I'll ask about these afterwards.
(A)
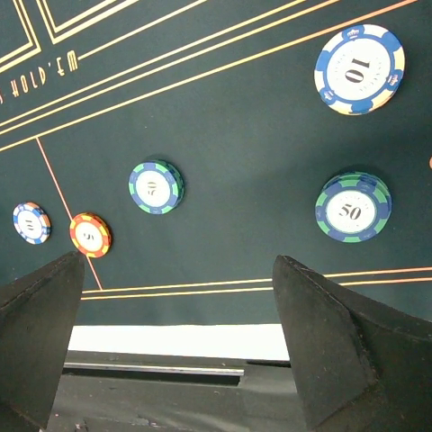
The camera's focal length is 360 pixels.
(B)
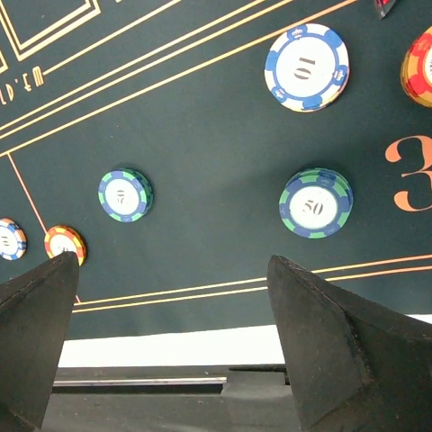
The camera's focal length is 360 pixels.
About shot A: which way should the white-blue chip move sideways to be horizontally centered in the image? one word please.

right

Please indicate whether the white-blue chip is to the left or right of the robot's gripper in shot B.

right

